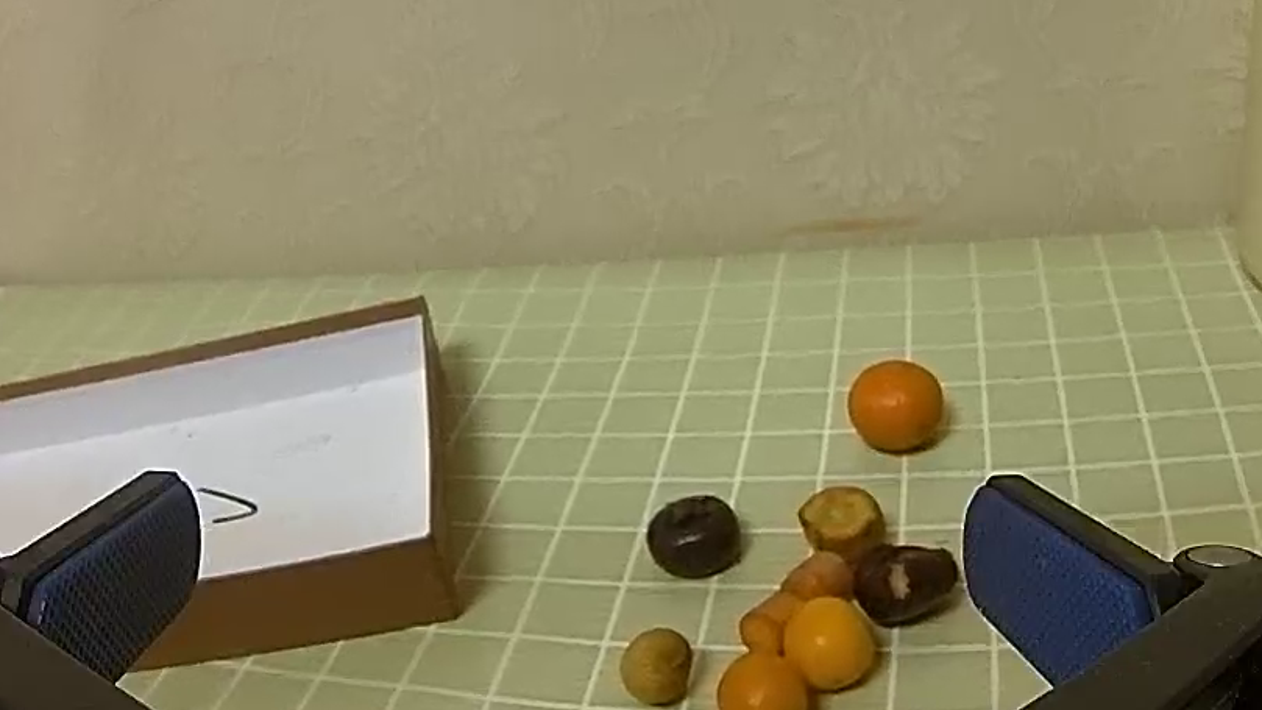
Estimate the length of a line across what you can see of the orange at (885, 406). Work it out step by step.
Physical size ≈ 4.4 cm
Endpoints: (847, 406), (944, 406)
Apparent size = 944 - 847 = 97 px
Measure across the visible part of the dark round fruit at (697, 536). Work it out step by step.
Physical size ≈ 3.9 cm
Endpoints: (646, 536), (741, 536)
Apparent size = 741 - 646 = 95 px
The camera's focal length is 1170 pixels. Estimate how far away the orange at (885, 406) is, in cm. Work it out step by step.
Depth = focal length × physical size / apparent size = 1170 × 4.4 / 97 = 53.1 cm
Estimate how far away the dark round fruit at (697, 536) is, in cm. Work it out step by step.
Depth = focal length × physical size / apparent size = 1170 × 3.9 / 95 = 48.0 cm
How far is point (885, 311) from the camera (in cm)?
62.3
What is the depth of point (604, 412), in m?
0.586
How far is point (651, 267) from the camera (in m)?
0.712
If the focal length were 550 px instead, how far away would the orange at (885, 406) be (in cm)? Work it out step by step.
Depth = focal length × physical size / apparent size = 550 × 4.4 / 97 = 24.9 cm
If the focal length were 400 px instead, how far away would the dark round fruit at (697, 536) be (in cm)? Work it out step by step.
Depth = focal length × physical size / apparent size = 400 × 3.9 / 95 = 16.4 cm
